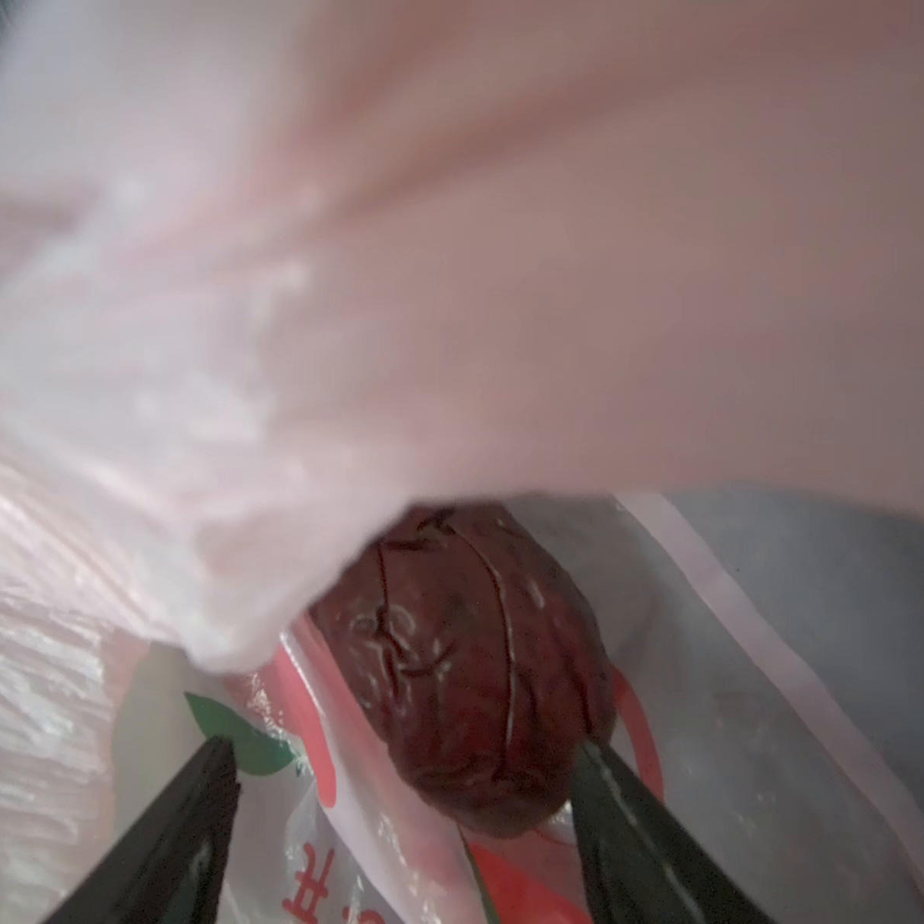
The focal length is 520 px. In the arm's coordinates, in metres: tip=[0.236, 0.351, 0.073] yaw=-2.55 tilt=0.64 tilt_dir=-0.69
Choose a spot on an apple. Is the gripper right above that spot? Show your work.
Apple: at (470, 672)
Spot straight below the gripper: (425, 751)
Offset right in the picture ≈ 0.009 m
Offset up in the picture ≈ 0.013 m
Picture right, in the arm's axes = (cos(yaw), sin(yaw)) = (cos(-2.55), sin(-2.55)) = (-0.830, -0.558)
Picture up, in the arm's axes = (-sin(yaw), cos(yaw)) = (0.558, -0.830)
Move = offset right × picture right + offset up × picture up = 0.009 × (-0.830, -0.558) + 0.013 × (0.558, -0.830) = (0.000, -0.016) m
New position = tip + move = (0.236, 0.351) + (0.000, -0.016) = (0.236, 0.335) m
Distance to move = √(0.000² + (-0.016)²) = 0.016 m
Lined up (within 0.02 m)? 0.016 < 0.02, so yes
